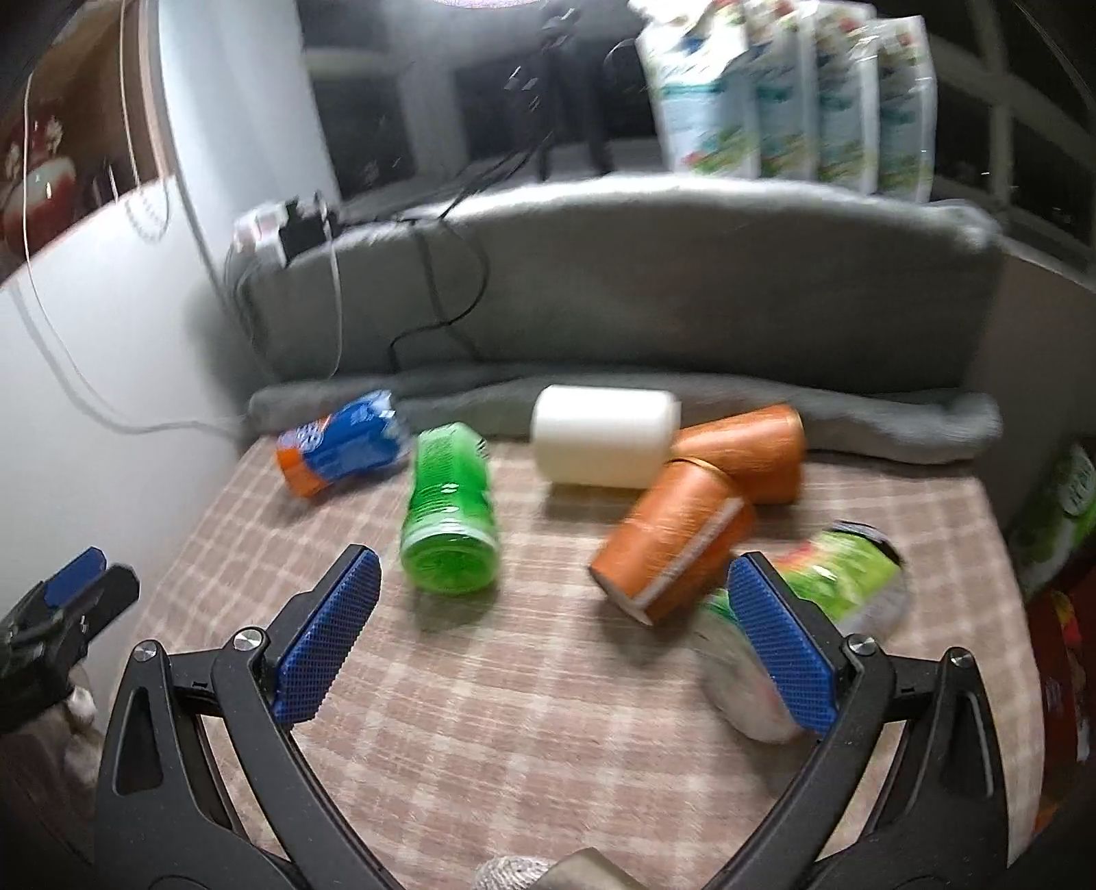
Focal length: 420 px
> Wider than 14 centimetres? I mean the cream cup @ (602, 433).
Nope
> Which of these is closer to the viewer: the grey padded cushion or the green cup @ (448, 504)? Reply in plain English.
The closer one is the green cup.
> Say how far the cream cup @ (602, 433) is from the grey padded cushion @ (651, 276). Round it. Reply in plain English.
Straight line: 13 centimetres.
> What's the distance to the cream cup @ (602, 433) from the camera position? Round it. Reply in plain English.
The camera is 28 centimetres from the cream cup @ (602, 433).
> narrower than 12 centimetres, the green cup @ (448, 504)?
Yep
